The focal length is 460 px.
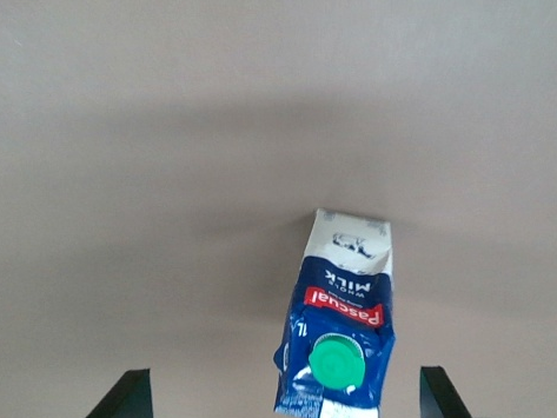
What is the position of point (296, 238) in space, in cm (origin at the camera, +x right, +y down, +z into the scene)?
(1.9, 3.1, 47.4)

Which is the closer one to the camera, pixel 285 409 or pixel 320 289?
pixel 285 409

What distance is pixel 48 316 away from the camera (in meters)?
0.55

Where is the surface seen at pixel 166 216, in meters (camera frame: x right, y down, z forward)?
(-0.116, 0.007, 0.490)

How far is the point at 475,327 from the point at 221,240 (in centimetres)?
28.6

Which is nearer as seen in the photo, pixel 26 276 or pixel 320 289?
pixel 320 289

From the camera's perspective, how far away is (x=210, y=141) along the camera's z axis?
0.46 meters

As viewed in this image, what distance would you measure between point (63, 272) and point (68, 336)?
3.23 inches

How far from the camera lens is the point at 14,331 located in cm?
56.4

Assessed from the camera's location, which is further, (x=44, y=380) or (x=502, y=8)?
(x=44, y=380)

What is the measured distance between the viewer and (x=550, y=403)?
483 millimetres

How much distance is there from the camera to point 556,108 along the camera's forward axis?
39.7 centimetres

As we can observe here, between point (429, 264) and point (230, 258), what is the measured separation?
0.21m

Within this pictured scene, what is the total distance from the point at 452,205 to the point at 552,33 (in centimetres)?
17.6

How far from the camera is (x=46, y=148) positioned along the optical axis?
19.25 inches

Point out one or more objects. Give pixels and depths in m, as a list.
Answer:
- milk (337,331): 0.294 m

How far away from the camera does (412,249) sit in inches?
18.02

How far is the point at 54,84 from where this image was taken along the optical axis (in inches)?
18.39
